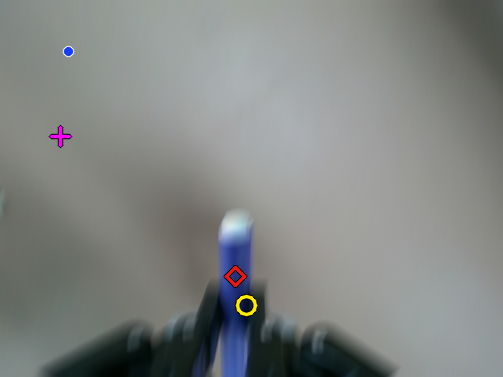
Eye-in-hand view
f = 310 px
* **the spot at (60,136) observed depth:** 33.1cm
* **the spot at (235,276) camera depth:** 14.6cm
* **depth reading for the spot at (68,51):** 31.9cm
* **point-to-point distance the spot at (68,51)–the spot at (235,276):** 31.7cm
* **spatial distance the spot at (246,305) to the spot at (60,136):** 29.9cm
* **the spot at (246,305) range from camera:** 15.1cm
